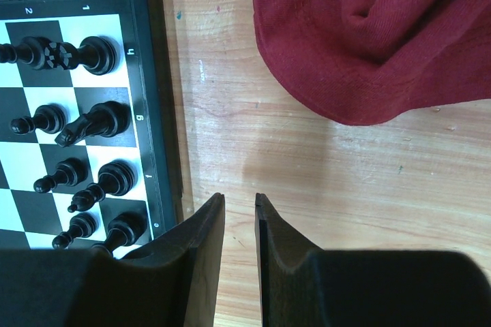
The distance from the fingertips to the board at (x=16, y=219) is 15.7 centimeters.
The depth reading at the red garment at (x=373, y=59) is 10.6 centimeters.
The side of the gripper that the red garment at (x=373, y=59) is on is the right.
